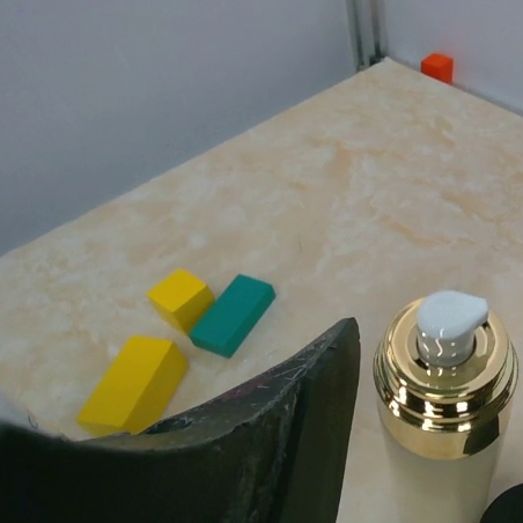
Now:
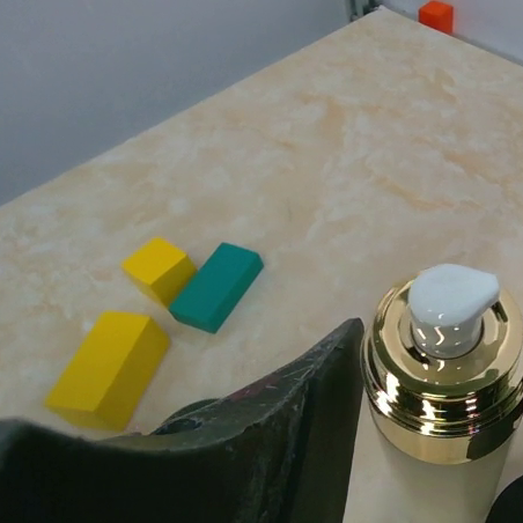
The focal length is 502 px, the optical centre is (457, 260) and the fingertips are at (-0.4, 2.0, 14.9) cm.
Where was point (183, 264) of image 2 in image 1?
[203, 293]
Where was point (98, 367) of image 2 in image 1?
[124, 388]
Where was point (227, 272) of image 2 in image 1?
[242, 301]
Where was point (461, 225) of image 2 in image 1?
[457, 260]
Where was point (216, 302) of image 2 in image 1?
[232, 329]
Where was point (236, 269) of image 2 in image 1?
[251, 298]
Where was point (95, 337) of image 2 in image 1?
[121, 360]
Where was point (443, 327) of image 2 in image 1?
[442, 340]
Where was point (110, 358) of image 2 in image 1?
[135, 379]
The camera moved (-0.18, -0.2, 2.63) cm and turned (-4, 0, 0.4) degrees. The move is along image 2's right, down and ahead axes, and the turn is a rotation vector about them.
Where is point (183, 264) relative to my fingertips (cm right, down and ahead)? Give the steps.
In image 1: (203, 293)
Lens distortion: small
Corrected for the turn = (203, 293) rotated by (4, 0, -0.4) degrees = (204, 260)
Disparity in x = 204 − 183 = 21 px
Pixels from centre = 204 − 457 = -253 px
Depth = (focal length × move right − pixels from centre × move ahead) ÷ disparity = (502 × (-0.18) − (-253) × 2.63) ÷ 21 = (-90.36 − (-665.39)) ÷ 21 = 575.03 ÷ 21 = 27.4 cm
Right of the camera = (x − centre x) × depth ÷ focal length = (183 − 457) × 27.4 ÷ 502 = -15.0 cm
Down from the camera = (y − centre y) × depth ÷ focal length = (264 − 260) × 27.4 ÷ 502 = 0.2 cm
Offset = (right, down, depth) − fingertips = (-15.0, 0.2, 27.4) − (-0.4, 2.0, 14.9) = (-14.6, -1.8, 12.5) cm
Between the fingers? no
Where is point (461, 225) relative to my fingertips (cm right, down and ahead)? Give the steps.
In image 1: (457, 260)
Lens distortion: small
Corrected for the turn = (457, 260) rotated by (4, 0, -0.4) degrees = (457, 225)
Disparity in x = 457 − 461 = -4 px, too small to triangulate
Depth by eye ≈ 32.1 cm
Right of the camera = (x − centre x) × depth ÷ focal length = (461 − 457) × 32.1 ÷ 502 = 0.3 cm
Down from the camera = (y − centre y) × depth ÷ focal length = (225 − 260) × 32.1 ÷ 502 = -2.2 cm
Offset = (right, down, depth) − fingertips = (0.3, -2.2, 32.1) − (-0.4, 2.0, 14.9) = (0.7, -4.2, 17.2) cm
Between the fingers? no
